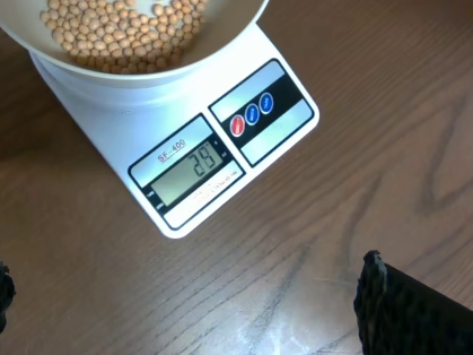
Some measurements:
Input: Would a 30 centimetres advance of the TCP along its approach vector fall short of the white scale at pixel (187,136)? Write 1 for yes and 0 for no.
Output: 0
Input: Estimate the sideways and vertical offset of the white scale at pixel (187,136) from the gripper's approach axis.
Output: 0.1 centimetres to the right, 3.3 centimetres down
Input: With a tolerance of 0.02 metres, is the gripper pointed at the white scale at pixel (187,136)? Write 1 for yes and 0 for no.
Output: 0
